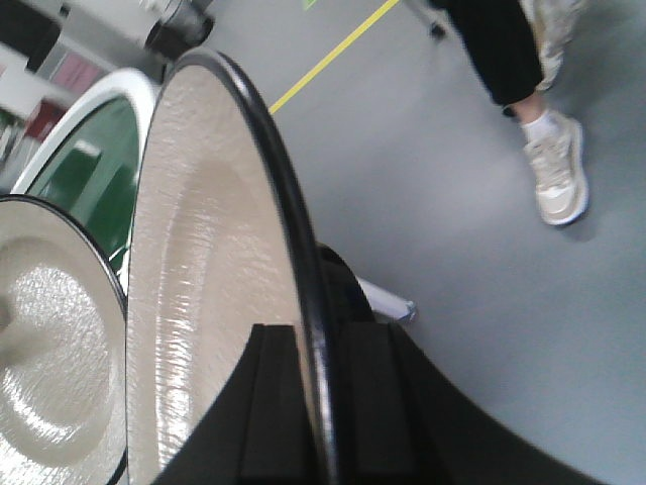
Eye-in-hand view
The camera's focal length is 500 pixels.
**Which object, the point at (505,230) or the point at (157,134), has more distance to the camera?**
The point at (505,230)

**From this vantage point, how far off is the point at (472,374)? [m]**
1.20 meters

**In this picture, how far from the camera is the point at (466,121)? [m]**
1.50 meters

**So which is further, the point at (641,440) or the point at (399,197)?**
The point at (399,197)

